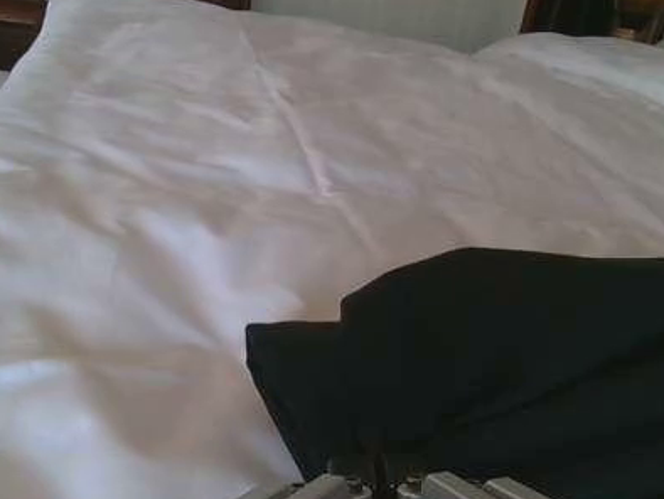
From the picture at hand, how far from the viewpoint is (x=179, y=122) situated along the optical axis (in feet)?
2.082

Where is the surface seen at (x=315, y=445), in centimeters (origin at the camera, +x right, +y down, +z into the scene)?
(-0.6, 7.3, 24.3)

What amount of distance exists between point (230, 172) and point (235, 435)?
0.307m

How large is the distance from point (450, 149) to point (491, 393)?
48.0cm

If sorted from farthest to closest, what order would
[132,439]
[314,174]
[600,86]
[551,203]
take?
1. [600,86]
2. [551,203]
3. [314,174]
4. [132,439]

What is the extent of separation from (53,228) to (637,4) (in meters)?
2.650

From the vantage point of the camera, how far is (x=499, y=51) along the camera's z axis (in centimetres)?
185.1

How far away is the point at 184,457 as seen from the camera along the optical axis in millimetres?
249

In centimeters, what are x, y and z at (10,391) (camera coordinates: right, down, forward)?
(-13.1, 5.8, 26.7)

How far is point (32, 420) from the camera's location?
254 millimetres

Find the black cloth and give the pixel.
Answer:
(587, 390)

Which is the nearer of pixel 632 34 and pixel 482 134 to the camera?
pixel 482 134

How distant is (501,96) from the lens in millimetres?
1041

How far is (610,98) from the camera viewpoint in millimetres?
1163

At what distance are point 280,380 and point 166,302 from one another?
0.101m

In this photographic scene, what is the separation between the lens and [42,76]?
74.2 centimetres

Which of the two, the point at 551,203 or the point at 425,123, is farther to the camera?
the point at 425,123

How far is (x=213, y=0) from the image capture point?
2.990 m
